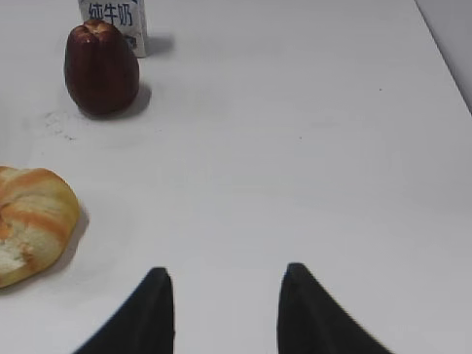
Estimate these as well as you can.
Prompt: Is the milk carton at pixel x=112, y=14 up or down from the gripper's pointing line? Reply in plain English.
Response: To aim directly at the milk carton at pixel x=112, y=14, the end effector must shift, in its own frame, up.

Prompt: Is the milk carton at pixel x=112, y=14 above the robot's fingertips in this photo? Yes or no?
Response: Yes.

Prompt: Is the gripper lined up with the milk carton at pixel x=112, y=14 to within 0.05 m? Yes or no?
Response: No.

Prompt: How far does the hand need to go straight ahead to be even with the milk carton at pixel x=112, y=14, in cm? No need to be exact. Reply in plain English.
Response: The milk carton at pixel x=112, y=14 lies ahead of the gripper tips, along the gripper axis, by 41 cm.

